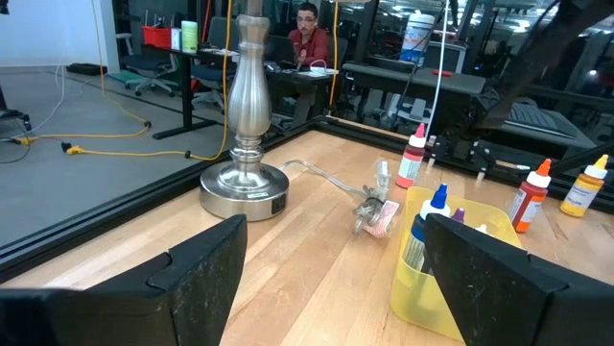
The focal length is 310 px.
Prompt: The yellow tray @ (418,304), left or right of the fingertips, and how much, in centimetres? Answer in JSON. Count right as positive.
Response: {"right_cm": 8.5}

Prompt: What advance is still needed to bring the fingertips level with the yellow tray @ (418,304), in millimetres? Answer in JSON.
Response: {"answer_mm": 121}

